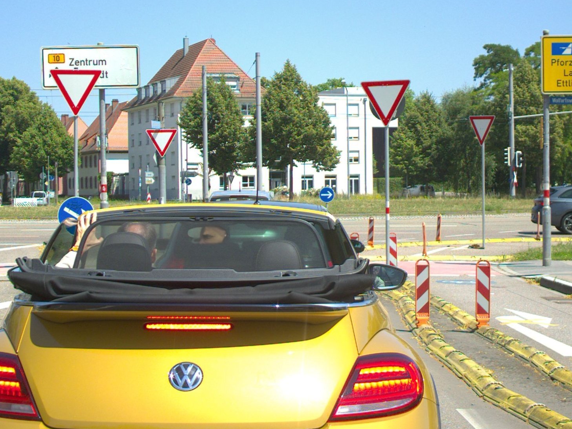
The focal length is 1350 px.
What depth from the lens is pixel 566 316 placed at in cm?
1658

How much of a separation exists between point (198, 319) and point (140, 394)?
32 cm

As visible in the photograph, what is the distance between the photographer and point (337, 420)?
4.36 metres

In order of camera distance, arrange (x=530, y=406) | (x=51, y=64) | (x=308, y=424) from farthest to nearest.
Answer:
(x=51, y=64) > (x=530, y=406) > (x=308, y=424)

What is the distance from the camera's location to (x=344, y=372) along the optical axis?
452 cm

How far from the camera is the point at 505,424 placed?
892 cm

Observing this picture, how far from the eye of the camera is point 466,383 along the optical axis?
1071 cm

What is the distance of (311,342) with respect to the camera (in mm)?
4601

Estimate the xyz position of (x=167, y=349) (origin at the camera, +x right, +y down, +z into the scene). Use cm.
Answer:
(-40, 45, 453)

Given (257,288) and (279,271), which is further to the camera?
(279,271)

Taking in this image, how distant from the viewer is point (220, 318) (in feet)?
15.3

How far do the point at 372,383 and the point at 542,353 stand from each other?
780cm

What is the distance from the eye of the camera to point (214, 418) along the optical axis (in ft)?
14.2

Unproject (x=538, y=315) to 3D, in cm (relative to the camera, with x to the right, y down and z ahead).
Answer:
(311, 124, 1663)

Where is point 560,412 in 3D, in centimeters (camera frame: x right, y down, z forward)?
(179, 128, 881)

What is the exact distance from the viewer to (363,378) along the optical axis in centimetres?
464

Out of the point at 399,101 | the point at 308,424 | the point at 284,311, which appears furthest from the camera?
the point at 399,101

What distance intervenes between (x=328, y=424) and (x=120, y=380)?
27.5 inches

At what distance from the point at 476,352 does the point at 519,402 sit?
351 centimetres

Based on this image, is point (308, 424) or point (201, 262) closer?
point (308, 424)

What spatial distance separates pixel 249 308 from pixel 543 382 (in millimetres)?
6573

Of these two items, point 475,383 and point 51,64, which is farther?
point 51,64

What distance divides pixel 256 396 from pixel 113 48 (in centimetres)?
2159
